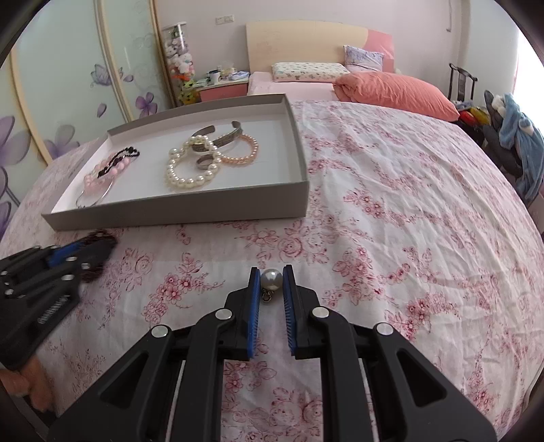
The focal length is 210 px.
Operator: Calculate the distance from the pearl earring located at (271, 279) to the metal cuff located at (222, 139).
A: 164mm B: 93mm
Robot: A
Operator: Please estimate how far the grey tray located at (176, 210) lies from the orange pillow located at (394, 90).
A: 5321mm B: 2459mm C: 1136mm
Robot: C
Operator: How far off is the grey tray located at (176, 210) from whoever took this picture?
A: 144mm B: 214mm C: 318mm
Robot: A
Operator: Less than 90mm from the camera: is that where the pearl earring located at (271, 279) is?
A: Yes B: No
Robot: B
